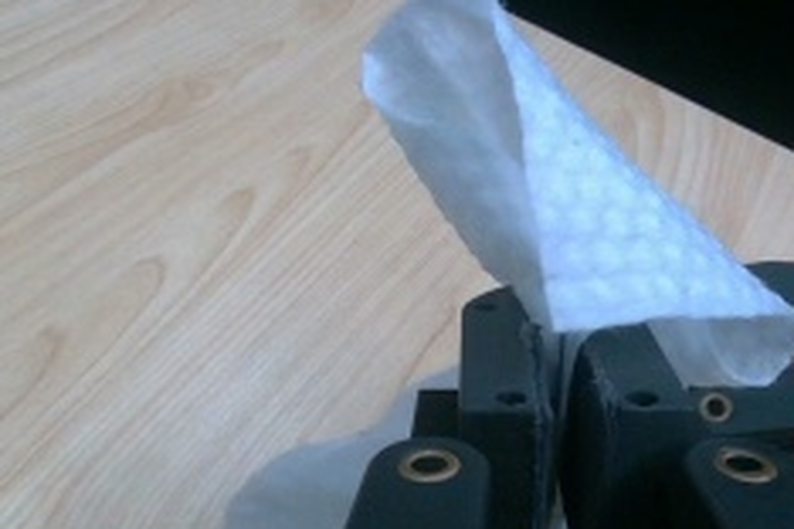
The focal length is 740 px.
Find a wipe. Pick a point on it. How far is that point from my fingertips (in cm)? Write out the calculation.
Where the fingertips would meet: pixel (537, 375), depth: about 11.4 cm
Wipe: pixel (571, 228), depth: about 9.7 cm
Forward = object depth - fingertip depth = 9.7 - 11.4 = -1.7 cm
Right of the fingertips: about 0.3 cm
Down from the fingertips: about -2.0 cm
Straight-line distance = sqrt(forward^2 + right^2 + down^2) = sqrt((-1.7)^2 + 0.3^2 + (-2.0)^2) = 2.6 cm
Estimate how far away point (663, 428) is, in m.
0.077
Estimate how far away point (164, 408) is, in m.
0.220
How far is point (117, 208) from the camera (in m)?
0.266
